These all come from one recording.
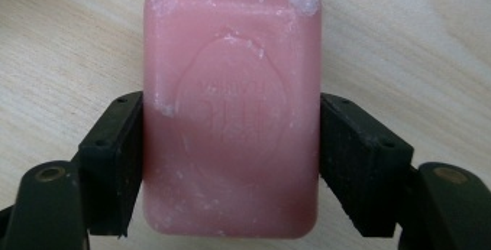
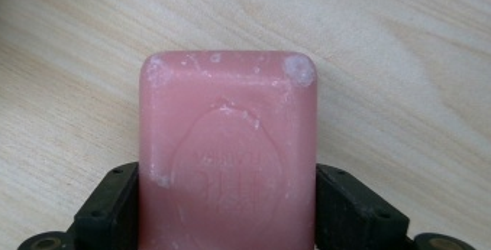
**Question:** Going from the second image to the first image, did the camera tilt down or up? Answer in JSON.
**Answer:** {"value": "down"}

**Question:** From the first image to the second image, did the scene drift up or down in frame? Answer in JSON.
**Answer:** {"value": "down"}

